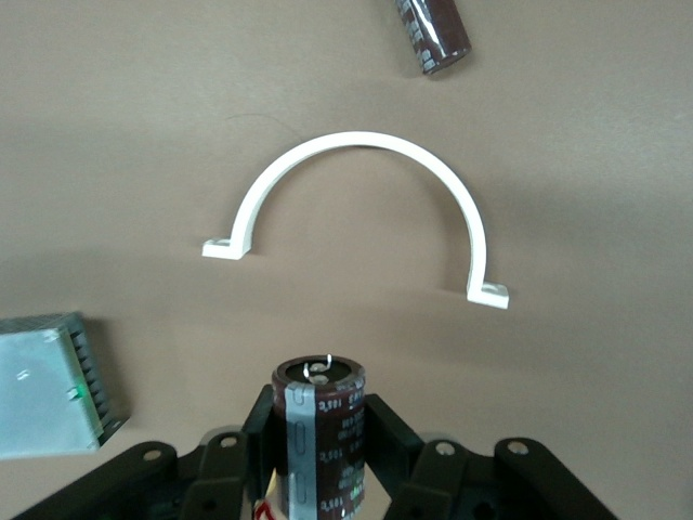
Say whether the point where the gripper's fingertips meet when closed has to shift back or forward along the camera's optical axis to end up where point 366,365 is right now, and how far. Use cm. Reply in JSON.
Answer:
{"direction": "forward", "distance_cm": 14.5}

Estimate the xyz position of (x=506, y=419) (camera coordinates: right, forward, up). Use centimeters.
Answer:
(11.6, 31.1, -11.5)

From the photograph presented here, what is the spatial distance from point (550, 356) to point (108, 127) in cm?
34.3

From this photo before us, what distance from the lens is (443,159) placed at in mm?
267

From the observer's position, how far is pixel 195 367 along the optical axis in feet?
1.056

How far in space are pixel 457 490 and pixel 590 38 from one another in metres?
0.261

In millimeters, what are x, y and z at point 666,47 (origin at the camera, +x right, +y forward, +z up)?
(182, 241, 125)

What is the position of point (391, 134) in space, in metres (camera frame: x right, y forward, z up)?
(0.026, 0.266, 0.082)

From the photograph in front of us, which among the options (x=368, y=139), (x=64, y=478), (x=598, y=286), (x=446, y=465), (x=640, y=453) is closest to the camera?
(x=446, y=465)

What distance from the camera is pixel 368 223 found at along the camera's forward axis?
0.282 meters

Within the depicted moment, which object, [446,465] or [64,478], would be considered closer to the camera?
[446,465]

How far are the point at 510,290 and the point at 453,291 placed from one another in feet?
0.127

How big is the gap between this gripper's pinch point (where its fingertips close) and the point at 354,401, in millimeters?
43

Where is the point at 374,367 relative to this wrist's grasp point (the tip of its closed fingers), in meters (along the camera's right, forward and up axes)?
(0.028, 0.144, -0.013)

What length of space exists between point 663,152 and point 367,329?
0.218 meters

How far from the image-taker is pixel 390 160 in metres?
0.270

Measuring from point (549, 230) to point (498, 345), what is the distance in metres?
0.086

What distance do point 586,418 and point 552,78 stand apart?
23.7cm

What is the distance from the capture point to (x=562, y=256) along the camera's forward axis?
0.276 meters

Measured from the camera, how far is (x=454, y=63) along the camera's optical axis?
0.252m

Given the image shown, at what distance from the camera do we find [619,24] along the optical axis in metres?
0.239

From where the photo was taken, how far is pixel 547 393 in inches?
11.93

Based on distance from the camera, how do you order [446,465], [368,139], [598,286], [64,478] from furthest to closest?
[64,478] → [598,286] → [368,139] → [446,465]

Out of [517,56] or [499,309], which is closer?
[517,56]

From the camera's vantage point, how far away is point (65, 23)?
26.5cm

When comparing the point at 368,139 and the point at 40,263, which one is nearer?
the point at 368,139

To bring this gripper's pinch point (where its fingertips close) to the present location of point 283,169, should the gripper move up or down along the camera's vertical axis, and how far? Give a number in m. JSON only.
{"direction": "up", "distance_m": 0.120}
